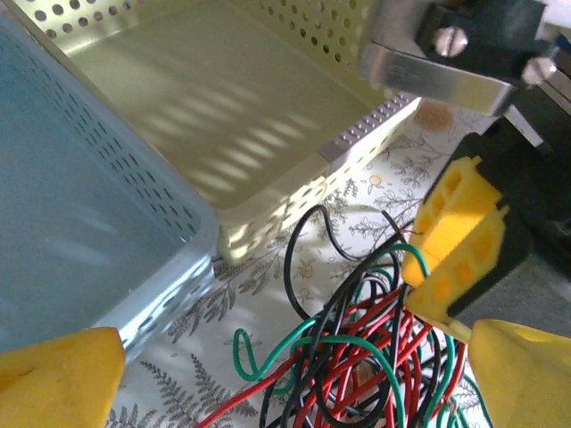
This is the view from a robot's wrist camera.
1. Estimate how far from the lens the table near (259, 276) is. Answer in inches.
~9.0 inches
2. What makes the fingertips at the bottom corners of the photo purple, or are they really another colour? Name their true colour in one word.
Yellow
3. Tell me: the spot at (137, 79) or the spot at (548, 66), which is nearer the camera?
the spot at (548, 66)
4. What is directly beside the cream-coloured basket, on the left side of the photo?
A pale blue-grey basket is next to the cream one.
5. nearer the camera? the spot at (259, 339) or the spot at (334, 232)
the spot at (259, 339)
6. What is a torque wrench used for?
It is used to tighten a bolt or nut to a set torque.
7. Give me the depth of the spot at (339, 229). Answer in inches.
~9.8 inches
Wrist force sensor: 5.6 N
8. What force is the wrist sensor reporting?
5.6 N
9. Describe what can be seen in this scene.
Two perforated plastic baskets, one cream and one pale blue-grey, stand on a white surface with a plant pattern. A tangle of red, black and green wires lies in front of them. A gripper with yellow fingers reaches in from the right, and more yellow fingertips show at the bottom corners.
